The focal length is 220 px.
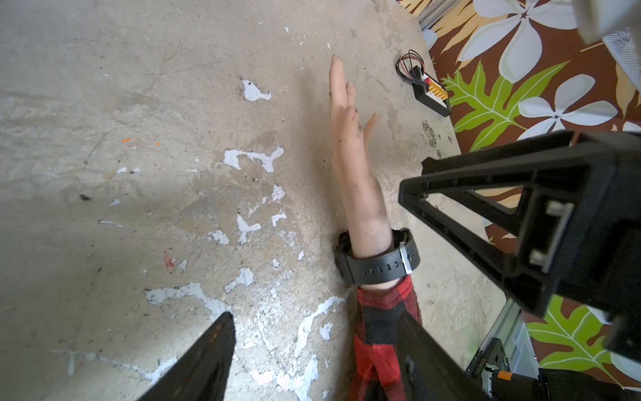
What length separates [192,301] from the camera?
15.2 cm

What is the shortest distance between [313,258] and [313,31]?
0.933ft

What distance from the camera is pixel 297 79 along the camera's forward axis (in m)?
0.267

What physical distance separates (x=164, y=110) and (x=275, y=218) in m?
0.116

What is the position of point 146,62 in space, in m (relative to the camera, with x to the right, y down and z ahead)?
(-0.130, -0.095, 0.170)

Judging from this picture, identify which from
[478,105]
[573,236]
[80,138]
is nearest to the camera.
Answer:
[573,236]

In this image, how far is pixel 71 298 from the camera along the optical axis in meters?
0.120

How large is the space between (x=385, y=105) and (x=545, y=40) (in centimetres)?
44.0

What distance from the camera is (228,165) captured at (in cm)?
19.0

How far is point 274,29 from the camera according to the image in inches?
10.40

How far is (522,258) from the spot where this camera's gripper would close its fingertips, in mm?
93

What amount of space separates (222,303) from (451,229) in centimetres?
15.8

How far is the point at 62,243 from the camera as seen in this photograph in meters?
0.122

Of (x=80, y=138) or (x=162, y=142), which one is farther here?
(x=162, y=142)

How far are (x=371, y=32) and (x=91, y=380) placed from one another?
1.743 ft

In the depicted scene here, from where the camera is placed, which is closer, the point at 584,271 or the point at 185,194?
the point at 584,271

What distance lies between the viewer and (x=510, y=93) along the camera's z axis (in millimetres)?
546

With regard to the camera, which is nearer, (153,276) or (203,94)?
(153,276)

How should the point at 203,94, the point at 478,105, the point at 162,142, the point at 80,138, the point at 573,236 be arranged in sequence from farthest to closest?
the point at 478,105
the point at 203,94
the point at 162,142
the point at 80,138
the point at 573,236

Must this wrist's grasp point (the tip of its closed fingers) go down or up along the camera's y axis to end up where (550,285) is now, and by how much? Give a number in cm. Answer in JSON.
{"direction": "up", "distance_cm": 1.7}

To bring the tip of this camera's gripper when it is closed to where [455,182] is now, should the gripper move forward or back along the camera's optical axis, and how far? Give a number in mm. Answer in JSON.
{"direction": "forward", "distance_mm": 21}

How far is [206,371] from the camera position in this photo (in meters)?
0.071

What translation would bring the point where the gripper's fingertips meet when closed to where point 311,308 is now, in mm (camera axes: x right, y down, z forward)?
(-6, 45, 110)

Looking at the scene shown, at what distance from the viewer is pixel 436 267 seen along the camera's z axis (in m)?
0.360

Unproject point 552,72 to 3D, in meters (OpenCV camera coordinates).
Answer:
(0.511, -0.253, 0.488)

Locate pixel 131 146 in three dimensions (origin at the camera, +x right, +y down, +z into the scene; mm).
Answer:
(-126, -32, 152)
